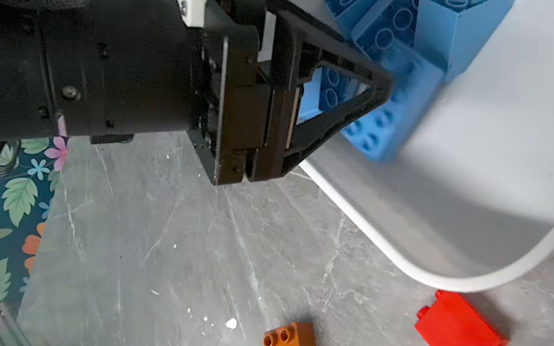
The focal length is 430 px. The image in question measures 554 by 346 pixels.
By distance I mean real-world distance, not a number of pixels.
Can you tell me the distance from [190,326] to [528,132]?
0.316 meters

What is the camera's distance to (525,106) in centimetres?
24.2

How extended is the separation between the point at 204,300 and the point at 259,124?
256 mm

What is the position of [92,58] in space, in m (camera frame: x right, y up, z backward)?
(-0.065, 0.037, -0.161)

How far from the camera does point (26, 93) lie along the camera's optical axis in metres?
0.154

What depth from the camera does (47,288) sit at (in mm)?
645

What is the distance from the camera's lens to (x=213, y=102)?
0.578 feet

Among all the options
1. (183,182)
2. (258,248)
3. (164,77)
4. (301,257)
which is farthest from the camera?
(183,182)

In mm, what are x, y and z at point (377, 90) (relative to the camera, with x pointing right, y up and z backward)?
(53, 39, -221)

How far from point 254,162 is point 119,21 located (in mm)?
71

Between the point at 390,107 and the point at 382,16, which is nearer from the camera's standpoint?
the point at 390,107

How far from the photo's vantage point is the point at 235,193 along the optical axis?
0.401m

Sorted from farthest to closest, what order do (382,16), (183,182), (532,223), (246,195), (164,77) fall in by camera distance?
(183,182), (246,195), (382,16), (532,223), (164,77)

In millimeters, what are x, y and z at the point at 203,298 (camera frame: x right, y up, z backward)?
(-67, -112, -393)

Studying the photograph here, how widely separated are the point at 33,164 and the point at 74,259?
244mm

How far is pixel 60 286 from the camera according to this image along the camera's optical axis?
0.616 metres

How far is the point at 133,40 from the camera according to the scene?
6.59 inches

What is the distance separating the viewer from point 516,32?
0.846ft

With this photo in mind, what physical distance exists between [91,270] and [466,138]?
489 millimetres

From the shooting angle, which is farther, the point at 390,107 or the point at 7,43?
the point at 390,107

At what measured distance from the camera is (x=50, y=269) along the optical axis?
65.2 centimetres

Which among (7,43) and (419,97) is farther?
(419,97)

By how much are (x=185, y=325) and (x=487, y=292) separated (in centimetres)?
27.9
